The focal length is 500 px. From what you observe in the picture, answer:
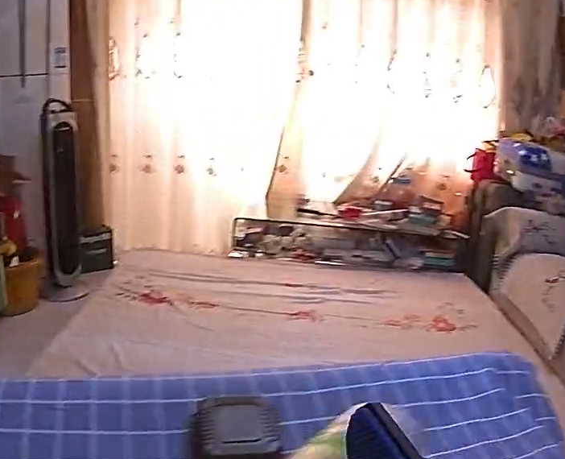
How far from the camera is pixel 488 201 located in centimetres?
233.5

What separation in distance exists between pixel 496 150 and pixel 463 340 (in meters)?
1.141

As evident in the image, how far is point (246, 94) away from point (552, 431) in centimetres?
243.4

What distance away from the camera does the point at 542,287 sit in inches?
67.56

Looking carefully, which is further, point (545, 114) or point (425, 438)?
point (545, 114)

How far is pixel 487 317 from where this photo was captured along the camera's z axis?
1.956 meters

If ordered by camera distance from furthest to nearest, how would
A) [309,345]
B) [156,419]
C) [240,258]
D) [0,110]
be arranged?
[240,258] > [0,110] > [309,345] > [156,419]

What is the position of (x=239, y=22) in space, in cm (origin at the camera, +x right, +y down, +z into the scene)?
(-17.7, -111.7, 252.0)

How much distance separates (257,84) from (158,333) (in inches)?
61.10

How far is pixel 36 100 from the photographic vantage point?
83.19 inches

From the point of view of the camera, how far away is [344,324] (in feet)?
5.885

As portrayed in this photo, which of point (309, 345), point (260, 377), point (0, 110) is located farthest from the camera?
point (0, 110)

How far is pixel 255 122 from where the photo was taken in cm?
265.3

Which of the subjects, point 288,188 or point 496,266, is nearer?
point 496,266

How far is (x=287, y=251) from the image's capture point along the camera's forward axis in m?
2.535

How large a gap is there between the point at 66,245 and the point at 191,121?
95.6 cm

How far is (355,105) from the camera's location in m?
2.659

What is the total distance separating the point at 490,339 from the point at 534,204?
2.479ft

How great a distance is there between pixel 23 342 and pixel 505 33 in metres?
2.961

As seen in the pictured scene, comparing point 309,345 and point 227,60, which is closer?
point 309,345

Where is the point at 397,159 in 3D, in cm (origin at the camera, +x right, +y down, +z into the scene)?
(66.4, -39.1, 274.0)

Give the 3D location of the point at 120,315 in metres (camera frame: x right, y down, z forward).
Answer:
(-0.577, 0.307, 1.691)

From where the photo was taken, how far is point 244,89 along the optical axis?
2610mm
